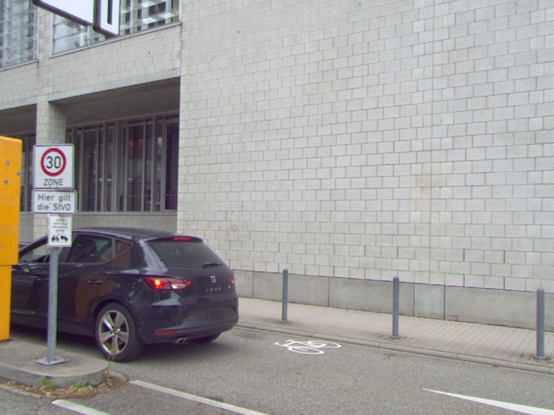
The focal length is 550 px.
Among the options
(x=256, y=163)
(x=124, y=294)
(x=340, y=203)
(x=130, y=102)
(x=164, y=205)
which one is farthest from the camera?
(x=164, y=205)

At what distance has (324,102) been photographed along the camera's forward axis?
10712 millimetres

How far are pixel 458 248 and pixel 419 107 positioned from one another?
7.87 feet

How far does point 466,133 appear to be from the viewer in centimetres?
941

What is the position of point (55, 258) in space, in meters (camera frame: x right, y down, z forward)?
(-2.85, 0.63, 6.82)

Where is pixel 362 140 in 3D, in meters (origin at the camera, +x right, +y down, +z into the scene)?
(1.54, -1.17, 10.31)

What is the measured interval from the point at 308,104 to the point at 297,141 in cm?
71

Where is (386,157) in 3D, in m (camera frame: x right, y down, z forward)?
(1.92, -0.86, 10.06)

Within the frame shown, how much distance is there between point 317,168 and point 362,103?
141cm

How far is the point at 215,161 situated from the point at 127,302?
6.51 metres

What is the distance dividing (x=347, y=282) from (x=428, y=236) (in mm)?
1674

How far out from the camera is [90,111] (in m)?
16.5

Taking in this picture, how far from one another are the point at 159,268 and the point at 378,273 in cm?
519

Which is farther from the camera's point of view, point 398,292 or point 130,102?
point 130,102

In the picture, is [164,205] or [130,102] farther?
[164,205]

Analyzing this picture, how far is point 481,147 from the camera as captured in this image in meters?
9.33

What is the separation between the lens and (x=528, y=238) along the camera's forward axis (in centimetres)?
887

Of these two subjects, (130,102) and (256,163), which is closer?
(256,163)

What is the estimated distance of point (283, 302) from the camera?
426 inches

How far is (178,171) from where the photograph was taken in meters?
12.4

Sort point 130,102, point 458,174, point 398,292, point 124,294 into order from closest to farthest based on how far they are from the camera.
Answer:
1. point 124,294
2. point 398,292
3. point 458,174
4. point 130,102

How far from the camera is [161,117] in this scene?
16.8 metres

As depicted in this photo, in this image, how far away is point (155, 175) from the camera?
1642cm
